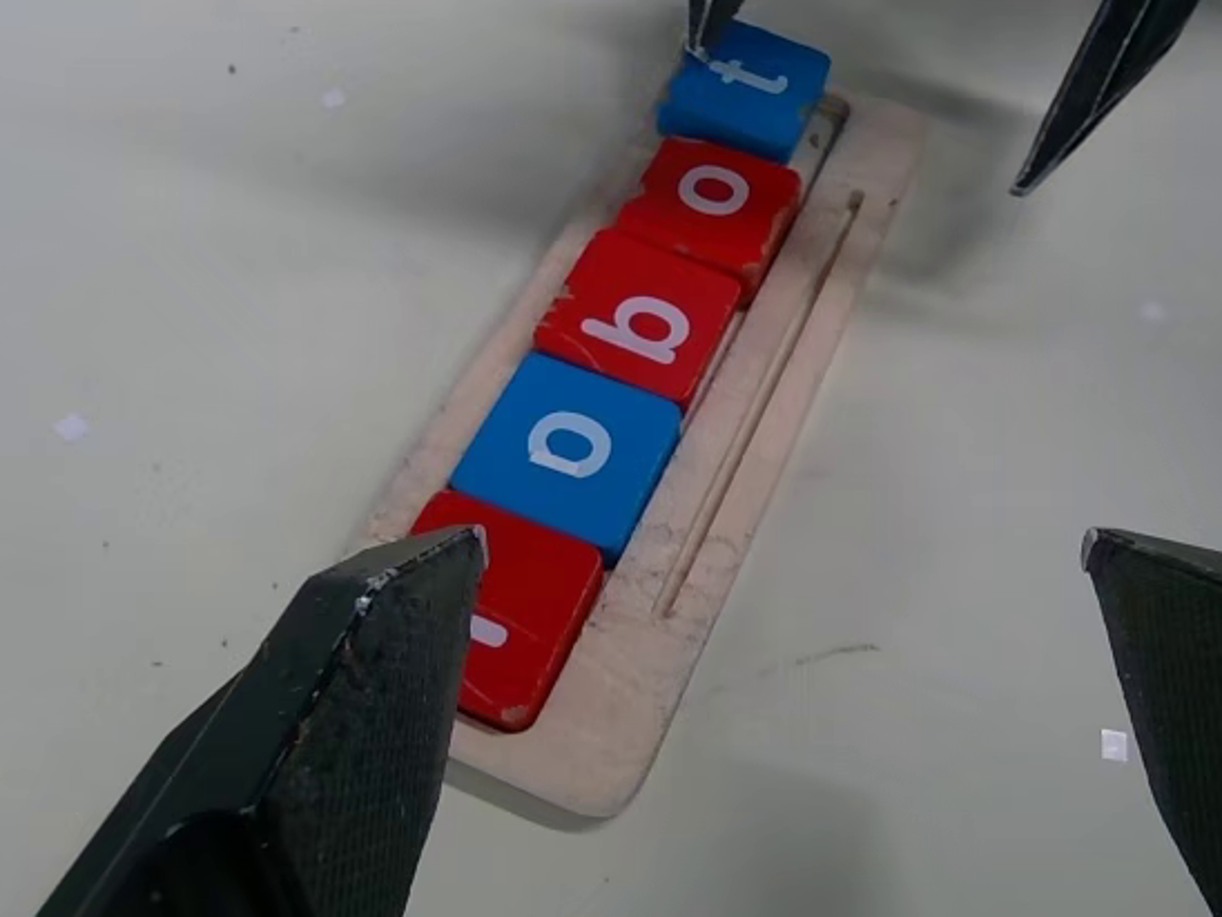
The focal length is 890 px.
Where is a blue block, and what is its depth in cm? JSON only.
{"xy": [569, 451], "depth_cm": 15.0}
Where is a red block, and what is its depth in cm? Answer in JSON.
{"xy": [641, 313], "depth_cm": 16.3}
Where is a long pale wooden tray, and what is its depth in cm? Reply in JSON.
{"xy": [585, 757], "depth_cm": 13.1}
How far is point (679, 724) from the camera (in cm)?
13.7
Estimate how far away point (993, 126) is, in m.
0.205
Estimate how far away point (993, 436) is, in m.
0.166
